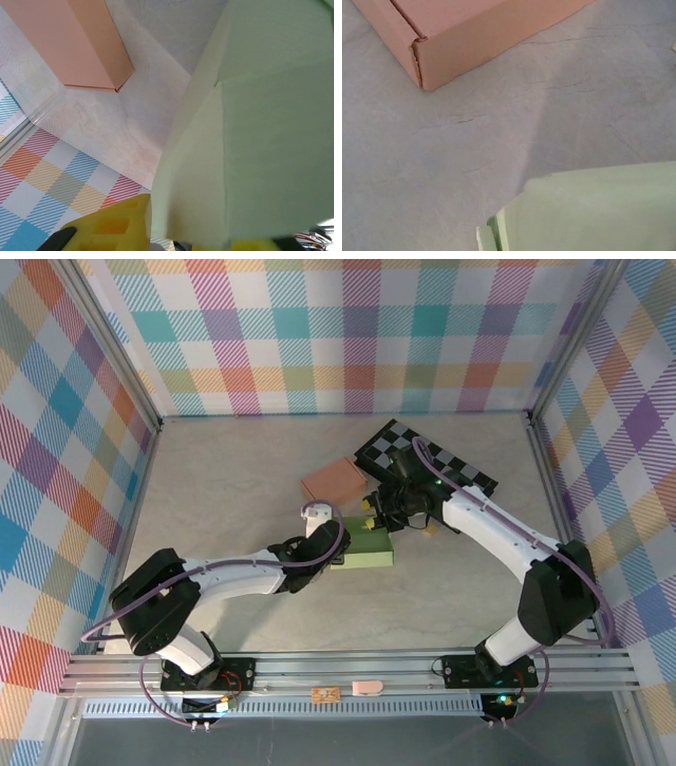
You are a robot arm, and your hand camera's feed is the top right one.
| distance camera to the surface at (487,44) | 0.194 m |
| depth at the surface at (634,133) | 0.201 m |
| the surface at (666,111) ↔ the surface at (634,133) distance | 0.028 m |
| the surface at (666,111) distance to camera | 0.211 m |
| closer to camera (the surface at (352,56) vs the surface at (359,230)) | the surface at (359,230) |
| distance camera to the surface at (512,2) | 0.180 m |
